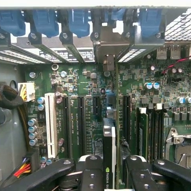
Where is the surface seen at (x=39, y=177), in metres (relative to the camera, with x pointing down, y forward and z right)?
(0.043, 0.083, -0.030)

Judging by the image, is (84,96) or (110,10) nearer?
(110,10)

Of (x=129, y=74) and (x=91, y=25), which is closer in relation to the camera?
(x=91, y=25)

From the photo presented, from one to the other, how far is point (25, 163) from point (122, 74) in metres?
0.17

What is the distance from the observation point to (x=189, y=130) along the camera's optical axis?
21.6cm

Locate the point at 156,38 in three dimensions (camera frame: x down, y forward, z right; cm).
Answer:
(-3.8, 10.2, 4.1)

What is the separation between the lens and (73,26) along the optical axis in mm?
91

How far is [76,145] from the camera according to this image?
0.22 m

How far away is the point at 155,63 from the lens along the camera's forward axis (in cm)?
20.7

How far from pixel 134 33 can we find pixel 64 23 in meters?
0.04

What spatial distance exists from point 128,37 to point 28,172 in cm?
19.7

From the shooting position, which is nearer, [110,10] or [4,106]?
[110,10]

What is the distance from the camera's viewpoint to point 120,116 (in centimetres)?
21.6

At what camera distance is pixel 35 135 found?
0.22 meters

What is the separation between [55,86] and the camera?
0.704 feet

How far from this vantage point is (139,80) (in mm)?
212

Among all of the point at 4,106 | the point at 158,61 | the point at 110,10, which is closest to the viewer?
the point at 110,10

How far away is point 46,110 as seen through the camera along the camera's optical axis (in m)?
0.20

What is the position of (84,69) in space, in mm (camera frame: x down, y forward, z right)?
(-35, 213, -15)

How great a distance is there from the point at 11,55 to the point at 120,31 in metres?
0.10

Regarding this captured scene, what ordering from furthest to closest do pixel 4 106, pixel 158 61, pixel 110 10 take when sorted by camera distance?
pixel 158 61 > pixel 4 106 > pixel 110 10

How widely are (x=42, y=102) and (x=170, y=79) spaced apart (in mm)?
175

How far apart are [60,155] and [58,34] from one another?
6.98 inches
